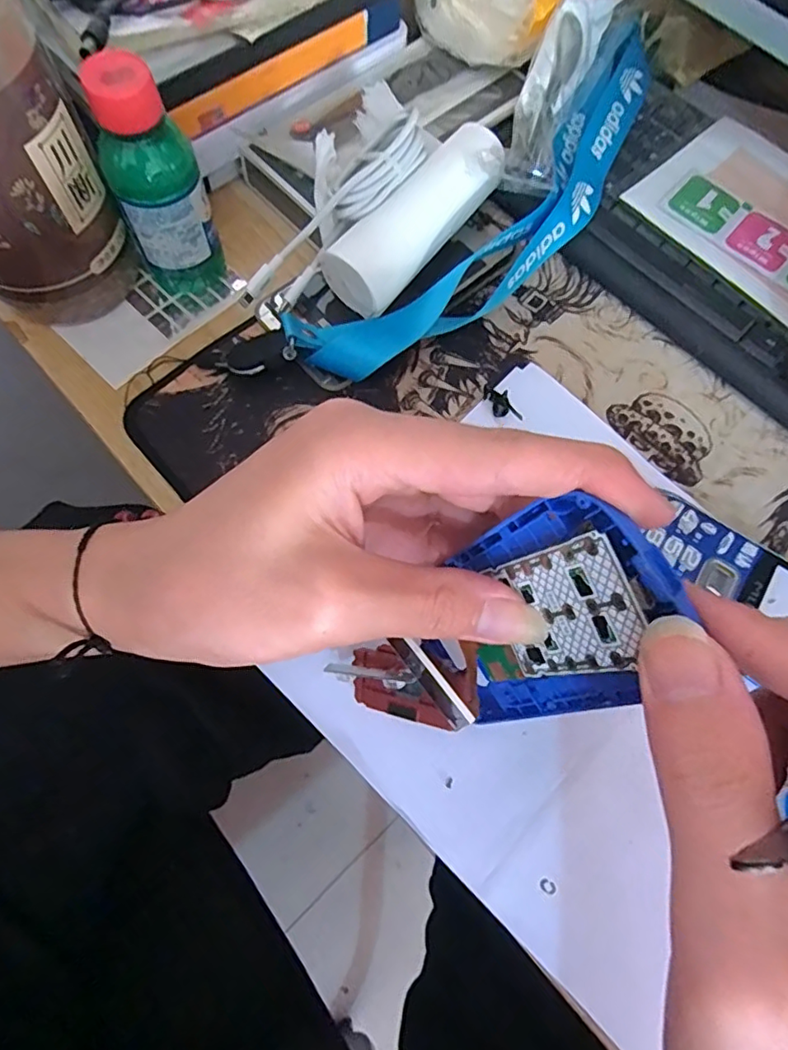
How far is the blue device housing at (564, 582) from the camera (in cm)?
17.9
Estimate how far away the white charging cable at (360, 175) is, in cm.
29.3
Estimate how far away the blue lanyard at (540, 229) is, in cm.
31.3
